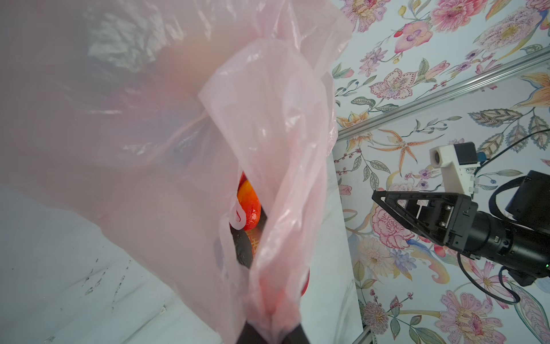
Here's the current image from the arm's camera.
Input: What's the distance between the spot at pixel x=450, y=58 and the spot at pixel x=343, y=110 in cm?
Output: About 36.3 centimeters
Input: From the camera's viewpoint, is the spot at pixel x=371, y=60 closer in than the spot at pixel x=371, y=267?
Output: Yes
Input: Find which of the spot at pixel x=450, y=58 and the spot at pixel x=412, y=222 lies farther from the camera.
Output: The spot at pixel x=450, y=58
Input: From where this photo was taken, how far away is the spot at pixel x=451, y=64 in cm?
Output: About 65.0 centimeters
